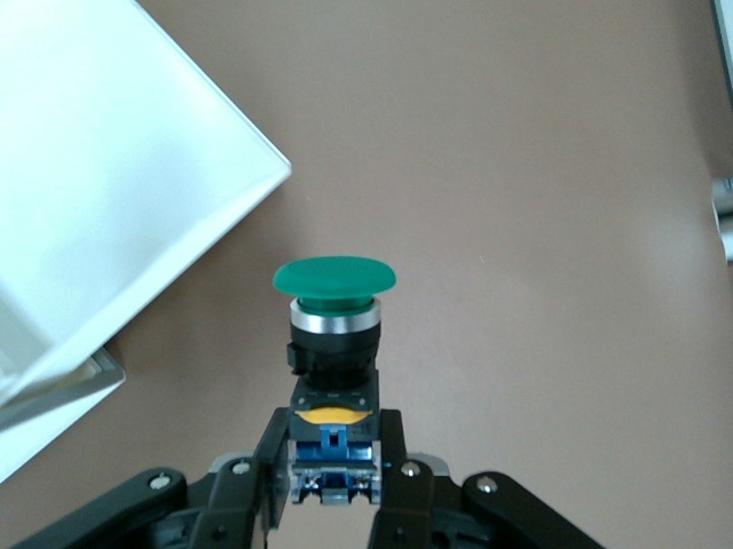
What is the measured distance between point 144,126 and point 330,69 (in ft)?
0.560

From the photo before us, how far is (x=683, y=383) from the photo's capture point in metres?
0.412

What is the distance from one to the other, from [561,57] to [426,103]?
0.139 m

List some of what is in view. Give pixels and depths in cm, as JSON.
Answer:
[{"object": "button", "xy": [333, 309], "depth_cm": 13.8}]

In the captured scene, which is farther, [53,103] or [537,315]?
[537,315]

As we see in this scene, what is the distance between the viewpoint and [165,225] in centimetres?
31.1

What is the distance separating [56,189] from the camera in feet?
1.026

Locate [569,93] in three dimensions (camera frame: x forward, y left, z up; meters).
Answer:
(0.414, -0.189, 0.173)

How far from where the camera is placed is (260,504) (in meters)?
0.108

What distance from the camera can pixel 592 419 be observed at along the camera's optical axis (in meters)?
0.405

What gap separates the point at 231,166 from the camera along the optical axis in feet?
1.042

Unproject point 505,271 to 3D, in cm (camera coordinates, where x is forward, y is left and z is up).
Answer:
(40.4, -12.4, 0.4)

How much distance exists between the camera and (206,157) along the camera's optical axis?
31.6cm

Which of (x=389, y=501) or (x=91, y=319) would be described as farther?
(x=91, y=319)

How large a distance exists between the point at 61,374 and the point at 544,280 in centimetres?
38.2

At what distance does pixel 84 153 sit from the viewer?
1.036 ft

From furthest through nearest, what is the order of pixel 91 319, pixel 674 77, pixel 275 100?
1. pixel 674 77
2. pixel 275 100
3. pixel 91 319

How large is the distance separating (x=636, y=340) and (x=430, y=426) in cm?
20.9
